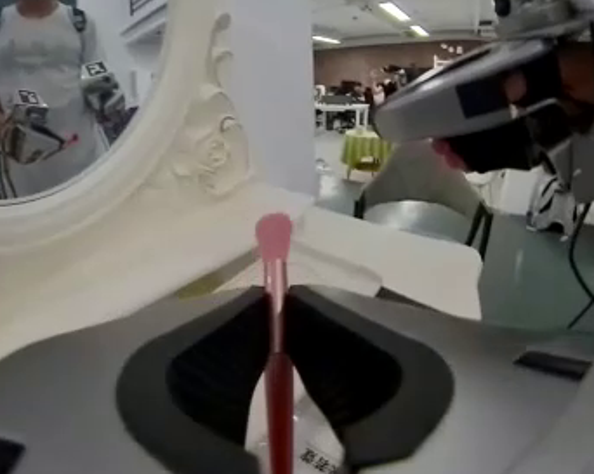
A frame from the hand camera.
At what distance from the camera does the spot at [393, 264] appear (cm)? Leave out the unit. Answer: 42.5
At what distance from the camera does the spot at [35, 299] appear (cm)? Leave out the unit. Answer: 22.0
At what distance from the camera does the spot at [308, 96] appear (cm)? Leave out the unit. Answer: 60.3
